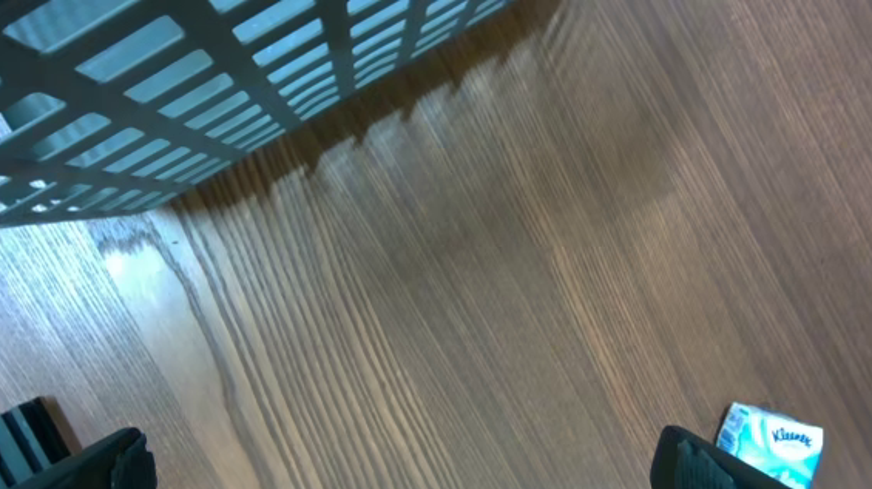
Before grasping the light grey slatted basket @ (91, 101), does the gripper need to go left? Yes or no? -> yes
Still short of the light grey slatted basket @ (91, 101) after the jaws advance 0.2 m straight ahead? Yes or no? -> no
What is the vertical displacement of the light grey slatted basket @ (91, 101) from the gripper axis in the end effector's frame? Round it. Reply in plain English. -> In the gripper frame, the light grey slatted basket @ (91, 101)'s up/down displacement from the approach line is 0.06 m up.
